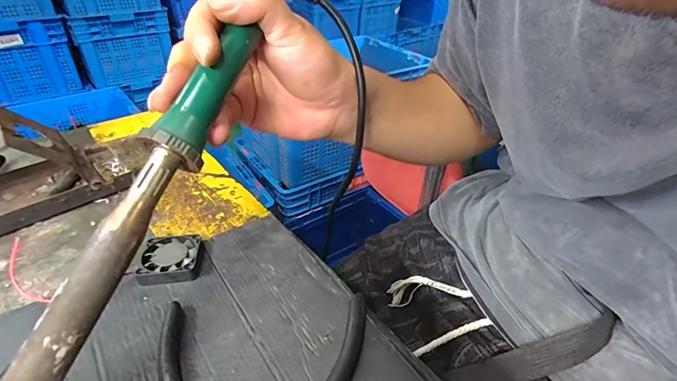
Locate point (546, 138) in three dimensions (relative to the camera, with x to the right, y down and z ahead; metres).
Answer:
(0.144, -0.036, 0.255)

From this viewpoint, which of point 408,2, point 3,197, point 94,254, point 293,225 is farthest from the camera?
point 408,2

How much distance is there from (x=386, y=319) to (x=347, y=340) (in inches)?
8.62

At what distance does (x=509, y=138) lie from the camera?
315 mm

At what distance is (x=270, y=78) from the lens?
25.2 centimetres

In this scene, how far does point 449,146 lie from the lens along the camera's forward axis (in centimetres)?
36.9

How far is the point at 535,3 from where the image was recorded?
235 mm

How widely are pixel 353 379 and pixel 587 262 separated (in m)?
0.217

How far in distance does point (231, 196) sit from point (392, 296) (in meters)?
0.229

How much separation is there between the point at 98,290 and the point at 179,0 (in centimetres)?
180.7

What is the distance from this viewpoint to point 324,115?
26.1cm

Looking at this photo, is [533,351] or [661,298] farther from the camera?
[533,351]

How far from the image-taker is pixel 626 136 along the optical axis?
214 mm

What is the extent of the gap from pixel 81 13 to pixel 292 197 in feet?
3.843

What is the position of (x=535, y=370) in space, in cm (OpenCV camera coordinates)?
(15.7, 14.3, 29.3)

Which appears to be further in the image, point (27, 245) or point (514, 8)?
point (27, 245)

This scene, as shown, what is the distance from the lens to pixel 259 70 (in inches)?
10.02

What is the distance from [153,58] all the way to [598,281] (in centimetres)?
190.3

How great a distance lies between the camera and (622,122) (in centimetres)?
21.2

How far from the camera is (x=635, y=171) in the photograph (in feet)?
0.669

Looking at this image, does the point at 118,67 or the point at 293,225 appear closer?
the point at 293,225

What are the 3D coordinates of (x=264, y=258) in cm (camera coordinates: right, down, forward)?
(-5.7, 5.2, 28.2)

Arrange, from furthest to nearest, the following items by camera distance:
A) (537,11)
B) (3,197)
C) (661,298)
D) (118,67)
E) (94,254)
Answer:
(118,67), (3,197), (661,298), (537,11), (94,254)
